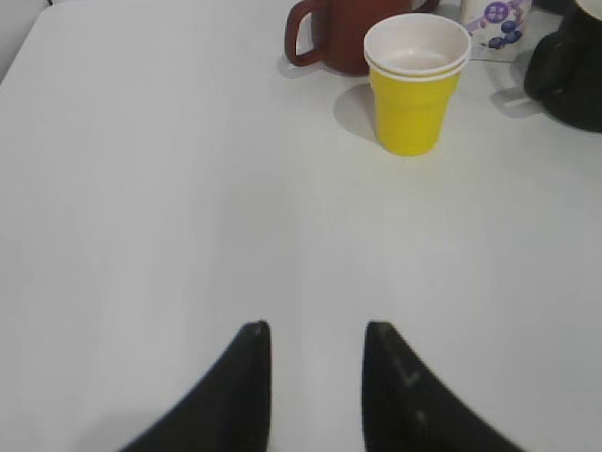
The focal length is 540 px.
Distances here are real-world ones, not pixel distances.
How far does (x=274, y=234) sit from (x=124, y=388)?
0.437ft

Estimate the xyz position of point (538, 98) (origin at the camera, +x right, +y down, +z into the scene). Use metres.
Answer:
(0.183, -0.098, 0.416)

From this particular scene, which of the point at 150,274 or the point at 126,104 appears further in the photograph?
the point at 126,104

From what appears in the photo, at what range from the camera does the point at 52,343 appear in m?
0.325

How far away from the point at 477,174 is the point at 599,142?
0.100 m

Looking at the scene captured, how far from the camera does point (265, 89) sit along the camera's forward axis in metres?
0.474

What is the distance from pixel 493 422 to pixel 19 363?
266 millimetres

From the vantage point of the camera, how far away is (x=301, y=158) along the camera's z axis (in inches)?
16.36

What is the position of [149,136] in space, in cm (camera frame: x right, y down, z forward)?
(-12.4, -7.3, 44.2)

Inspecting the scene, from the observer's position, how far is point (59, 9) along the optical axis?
58.4cm

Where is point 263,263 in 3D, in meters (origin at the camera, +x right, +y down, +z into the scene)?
(-0.024, 0.025, 0.353)

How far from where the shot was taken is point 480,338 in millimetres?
310

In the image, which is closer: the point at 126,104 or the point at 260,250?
the point at 260,250

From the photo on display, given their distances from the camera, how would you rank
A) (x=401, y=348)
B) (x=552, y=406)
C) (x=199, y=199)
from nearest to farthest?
(x=401, y=348) → (x=552, y=406) → (x=199, y=199)

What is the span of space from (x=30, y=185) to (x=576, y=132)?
418 millimetres

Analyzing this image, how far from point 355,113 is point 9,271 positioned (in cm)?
28.2

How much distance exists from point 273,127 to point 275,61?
94mm

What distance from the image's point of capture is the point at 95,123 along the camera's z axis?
45.6 centimetres

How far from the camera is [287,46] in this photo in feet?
1.495

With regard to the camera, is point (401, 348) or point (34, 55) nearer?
point (401, 348)

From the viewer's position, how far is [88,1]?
591 mm

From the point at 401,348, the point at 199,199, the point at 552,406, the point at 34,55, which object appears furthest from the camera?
the point at 34,55

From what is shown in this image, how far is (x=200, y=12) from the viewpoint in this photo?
56.4 cm
